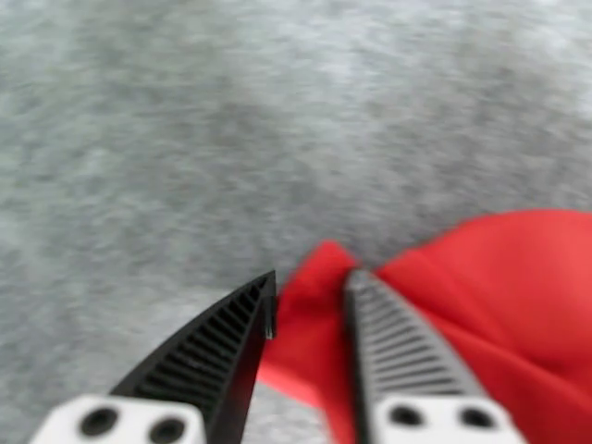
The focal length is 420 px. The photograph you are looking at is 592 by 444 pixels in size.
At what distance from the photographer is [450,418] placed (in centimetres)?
7.4

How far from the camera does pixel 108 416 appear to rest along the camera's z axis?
74 mm

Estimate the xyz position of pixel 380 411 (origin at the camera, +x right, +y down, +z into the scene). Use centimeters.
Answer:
(1.6, 3.4, 7.5)

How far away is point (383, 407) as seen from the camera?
75mm

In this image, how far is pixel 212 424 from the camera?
77mm

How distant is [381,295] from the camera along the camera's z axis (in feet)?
0.368

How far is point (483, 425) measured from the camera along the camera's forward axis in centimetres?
7.5

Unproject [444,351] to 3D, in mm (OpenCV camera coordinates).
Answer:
(34, 29, 92)

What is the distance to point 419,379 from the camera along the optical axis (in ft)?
0.279

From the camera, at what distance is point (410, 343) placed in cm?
9.5

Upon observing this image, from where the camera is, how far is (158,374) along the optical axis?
0.088 meters

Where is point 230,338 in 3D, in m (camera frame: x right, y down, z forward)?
(-0.014, 0.029, 0.103)
